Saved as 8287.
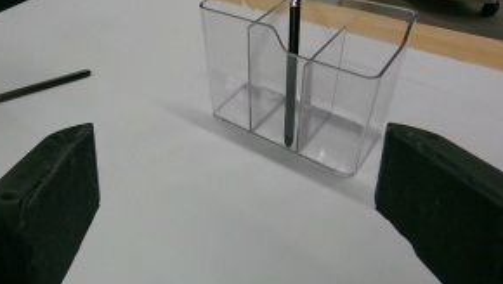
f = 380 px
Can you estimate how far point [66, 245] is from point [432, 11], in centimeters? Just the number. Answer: 190.8
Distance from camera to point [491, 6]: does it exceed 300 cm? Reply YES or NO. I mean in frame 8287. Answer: NO.
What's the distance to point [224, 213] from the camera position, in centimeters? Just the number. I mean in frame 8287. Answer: 25.2
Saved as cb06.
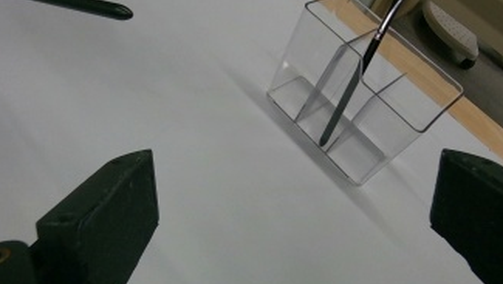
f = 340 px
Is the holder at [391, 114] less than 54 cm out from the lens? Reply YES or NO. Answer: YES.
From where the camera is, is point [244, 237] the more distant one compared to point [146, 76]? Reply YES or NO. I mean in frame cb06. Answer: NO.
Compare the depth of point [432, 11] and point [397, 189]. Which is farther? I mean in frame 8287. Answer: point [432, 11]
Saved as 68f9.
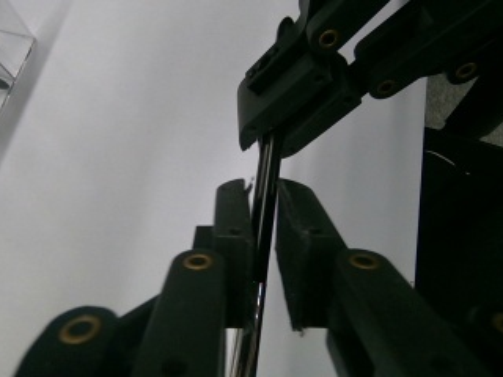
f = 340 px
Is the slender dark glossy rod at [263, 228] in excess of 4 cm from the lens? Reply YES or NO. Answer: YES.
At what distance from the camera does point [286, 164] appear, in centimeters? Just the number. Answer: 24.2
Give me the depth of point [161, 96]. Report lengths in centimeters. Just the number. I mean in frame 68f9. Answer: 25.1
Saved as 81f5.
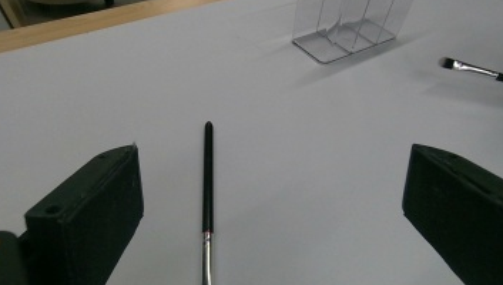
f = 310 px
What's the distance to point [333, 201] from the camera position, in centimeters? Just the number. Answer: 22.1
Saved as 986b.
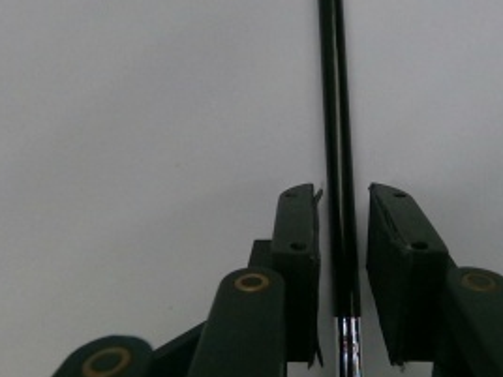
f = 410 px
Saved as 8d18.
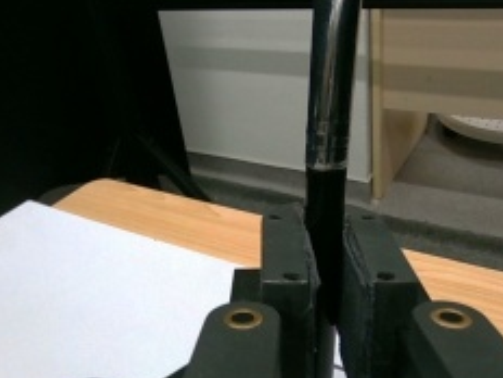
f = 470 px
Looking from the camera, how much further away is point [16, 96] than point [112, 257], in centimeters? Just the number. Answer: 80.3
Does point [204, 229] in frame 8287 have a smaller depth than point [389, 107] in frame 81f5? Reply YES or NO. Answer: YES.
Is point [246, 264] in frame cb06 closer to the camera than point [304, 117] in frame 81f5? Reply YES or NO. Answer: YES.
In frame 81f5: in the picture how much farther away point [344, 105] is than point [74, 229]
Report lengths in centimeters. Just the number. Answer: 23.2
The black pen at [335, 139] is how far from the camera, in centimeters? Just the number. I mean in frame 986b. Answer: 11.5
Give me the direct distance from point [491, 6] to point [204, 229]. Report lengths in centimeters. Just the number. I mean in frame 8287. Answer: 181.7
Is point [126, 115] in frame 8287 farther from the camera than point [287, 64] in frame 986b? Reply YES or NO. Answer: YES.
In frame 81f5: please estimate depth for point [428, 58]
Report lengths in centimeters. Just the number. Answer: 36.0
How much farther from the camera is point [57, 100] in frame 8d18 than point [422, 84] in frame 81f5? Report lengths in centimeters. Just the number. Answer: 102.5
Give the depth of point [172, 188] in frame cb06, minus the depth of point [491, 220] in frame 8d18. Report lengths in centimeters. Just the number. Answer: -112.9
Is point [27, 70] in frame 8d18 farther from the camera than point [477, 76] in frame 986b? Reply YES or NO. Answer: YES.
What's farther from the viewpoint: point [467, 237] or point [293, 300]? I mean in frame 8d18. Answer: point [467, 237]
